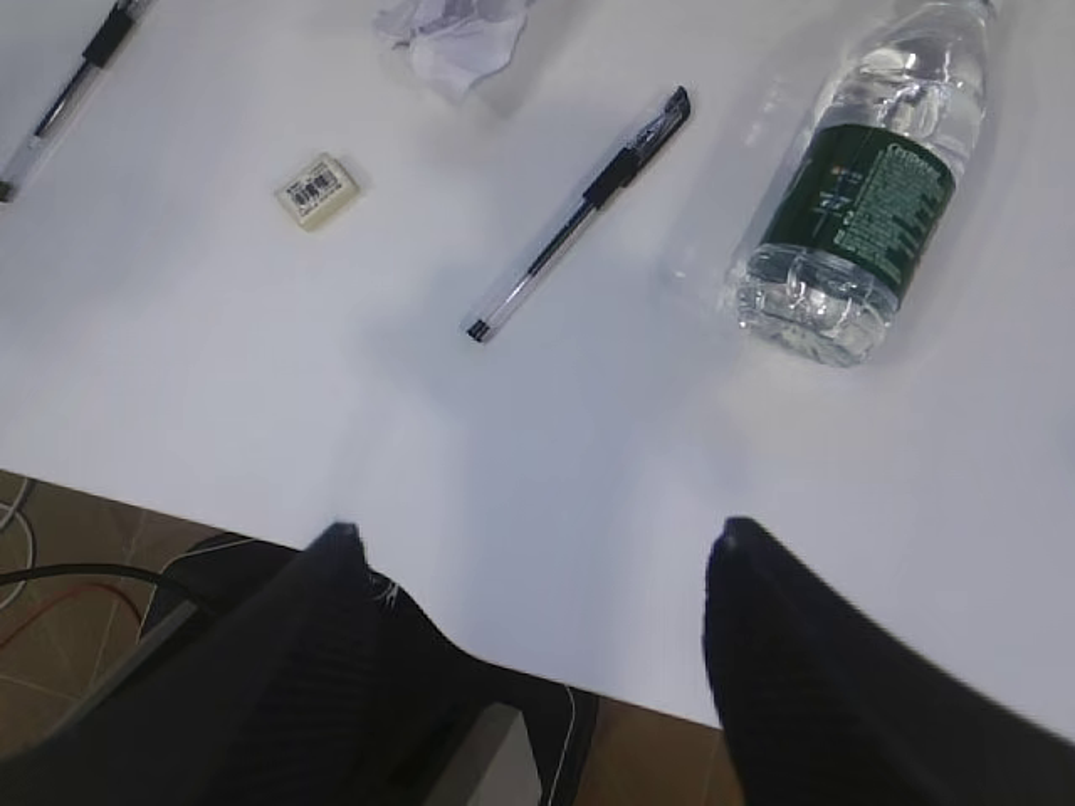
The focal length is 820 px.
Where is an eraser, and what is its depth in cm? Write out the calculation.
Pixel: (316, 188)
Edges: (291, 214), (345, 169)
Span in the image = sqrt((345 - 291)^2 + (214 - 169)^2) = 70 px
Actual span: about 3.3 cm
Depth = focal length * actual span / span in the image = 820 * 3.3 / 70 = 38.7 cm
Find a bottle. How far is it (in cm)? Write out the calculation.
Pixel: (857, 192)
Edges: (810, 137), (948, 206)
Span in the image = sqrt((948 - 810)^2 + (206 - 137)^2) = 154 px
Actual span: about 6.0 cm
Depth = focal length * actual span / span in the image = 820 * 6.0 / 154 = 31.9 cm
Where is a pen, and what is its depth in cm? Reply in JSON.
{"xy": [580, 220], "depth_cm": 38.0}
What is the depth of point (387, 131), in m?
0.40
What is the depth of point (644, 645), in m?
0.35
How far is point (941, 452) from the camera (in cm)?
35.0
